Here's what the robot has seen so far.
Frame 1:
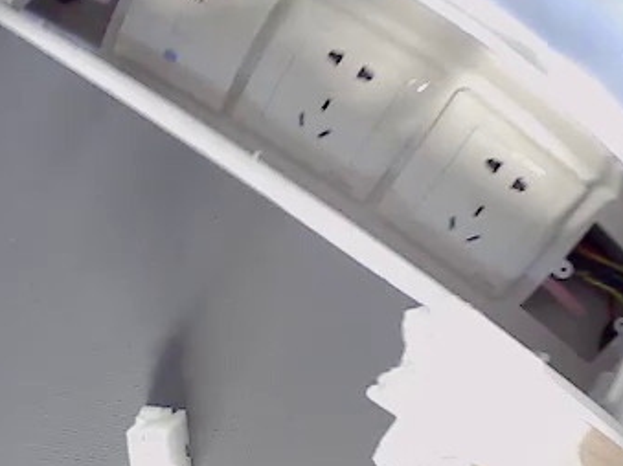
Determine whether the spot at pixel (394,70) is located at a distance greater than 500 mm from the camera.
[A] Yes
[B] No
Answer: B
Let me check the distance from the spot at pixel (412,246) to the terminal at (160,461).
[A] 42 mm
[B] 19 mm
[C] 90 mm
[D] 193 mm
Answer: D
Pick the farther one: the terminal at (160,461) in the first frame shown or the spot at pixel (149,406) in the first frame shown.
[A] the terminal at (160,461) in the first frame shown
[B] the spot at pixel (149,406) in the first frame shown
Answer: B
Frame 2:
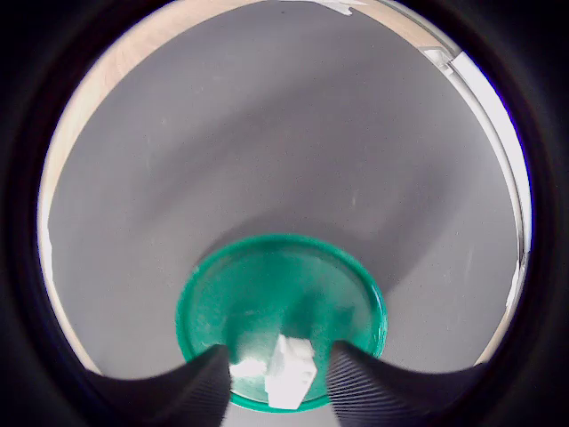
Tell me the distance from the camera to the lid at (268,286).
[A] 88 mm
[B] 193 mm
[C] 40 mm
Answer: A
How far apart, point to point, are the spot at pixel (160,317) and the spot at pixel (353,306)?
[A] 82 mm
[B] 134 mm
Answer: A
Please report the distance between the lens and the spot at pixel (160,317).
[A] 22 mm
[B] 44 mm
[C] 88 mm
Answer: C
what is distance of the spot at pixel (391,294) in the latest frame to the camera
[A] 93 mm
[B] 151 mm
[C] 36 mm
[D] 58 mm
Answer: A
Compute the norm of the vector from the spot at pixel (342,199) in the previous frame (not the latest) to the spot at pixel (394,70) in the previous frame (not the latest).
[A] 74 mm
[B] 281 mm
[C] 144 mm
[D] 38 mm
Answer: A
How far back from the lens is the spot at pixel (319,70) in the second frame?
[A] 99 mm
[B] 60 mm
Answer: A
